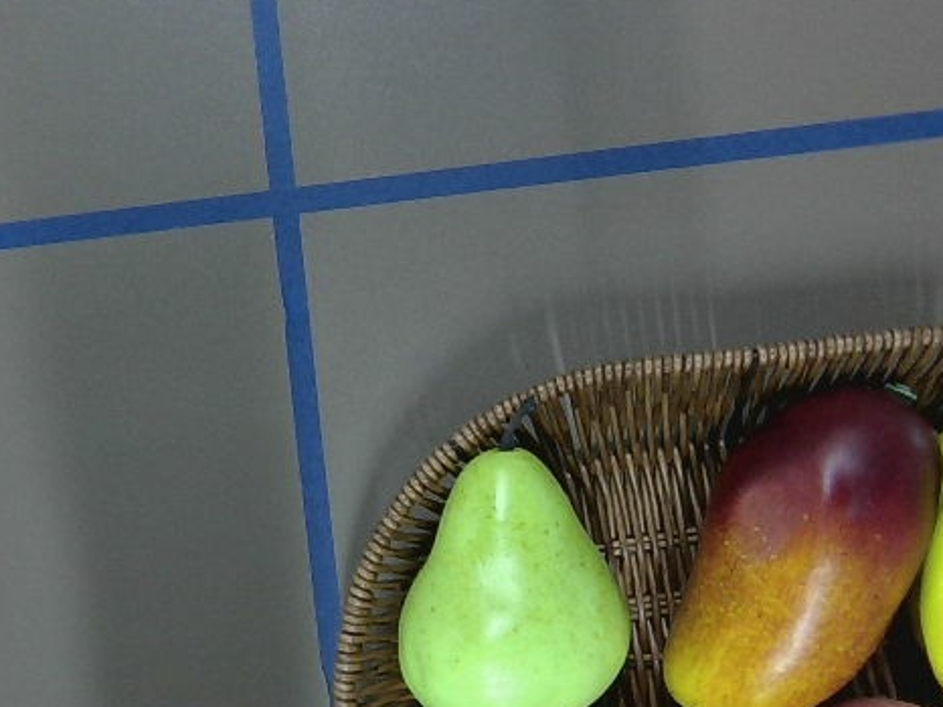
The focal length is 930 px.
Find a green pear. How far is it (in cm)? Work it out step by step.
Pixel: (512, 622)
Endpoints: (398, 650), (589, 539)
Apparent size = sqrt((589 - 398)^2 + (650 - 539)^2) = 221 px
Physical size ≈ 7.1 cm
Distance = focal length * physical size / apparent size = 930 * 7.1 / 221 = 29.9 cm
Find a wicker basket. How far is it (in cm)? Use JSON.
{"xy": [634, 436], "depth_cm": 33.7}
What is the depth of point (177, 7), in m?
0.356
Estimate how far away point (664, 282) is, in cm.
35.0
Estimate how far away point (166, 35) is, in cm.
35.7
